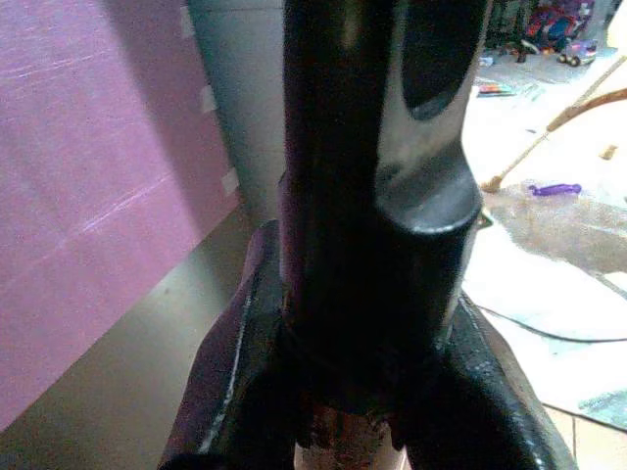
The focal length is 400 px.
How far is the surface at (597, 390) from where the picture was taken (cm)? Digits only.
82.3
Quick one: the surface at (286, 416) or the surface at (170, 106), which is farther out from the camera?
surface at (170, 106)
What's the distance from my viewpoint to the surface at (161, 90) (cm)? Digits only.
48.3
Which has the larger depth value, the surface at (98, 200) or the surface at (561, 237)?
surface at (561, 237)
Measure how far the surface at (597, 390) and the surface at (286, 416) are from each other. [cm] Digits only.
99.9
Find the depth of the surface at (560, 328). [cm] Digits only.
93.2
